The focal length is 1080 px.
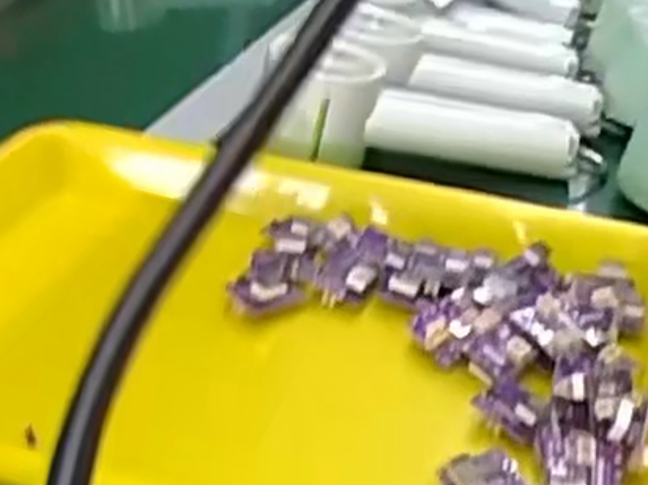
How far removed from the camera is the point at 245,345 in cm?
43.9

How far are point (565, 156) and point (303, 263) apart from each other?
0.182 meters

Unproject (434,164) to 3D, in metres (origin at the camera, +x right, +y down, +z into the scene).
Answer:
(0.060, -0.043, 0.589)

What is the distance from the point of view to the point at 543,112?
60.6 cm

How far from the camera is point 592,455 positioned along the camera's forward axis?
36.3 centimetres

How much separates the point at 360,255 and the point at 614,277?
116 millimetres

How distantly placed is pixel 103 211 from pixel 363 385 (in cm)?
16.7

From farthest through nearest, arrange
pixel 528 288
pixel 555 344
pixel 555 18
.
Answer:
pixel 555 18, pixel 528 288, pixel 555 344

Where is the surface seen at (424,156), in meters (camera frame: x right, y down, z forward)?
(0.055, -0.047, 0.585)

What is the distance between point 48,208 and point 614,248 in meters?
0.260

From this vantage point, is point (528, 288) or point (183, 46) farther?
point (183, 46)

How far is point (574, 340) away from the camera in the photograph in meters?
0.421

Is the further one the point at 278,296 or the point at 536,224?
the point at 536,224

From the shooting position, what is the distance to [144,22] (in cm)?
100.6

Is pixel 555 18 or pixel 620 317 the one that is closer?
pixel 620 317

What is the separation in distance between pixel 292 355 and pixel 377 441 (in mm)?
49

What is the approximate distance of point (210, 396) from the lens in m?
0.436

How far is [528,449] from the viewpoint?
38.6cm

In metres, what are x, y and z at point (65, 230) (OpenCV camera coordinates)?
(-0.119, -0.005, 0.494)

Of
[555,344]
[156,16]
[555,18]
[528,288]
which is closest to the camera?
[555,344]

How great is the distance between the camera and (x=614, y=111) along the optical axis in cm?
66.5

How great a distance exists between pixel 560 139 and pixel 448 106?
0.063 metres

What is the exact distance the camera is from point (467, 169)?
590mm
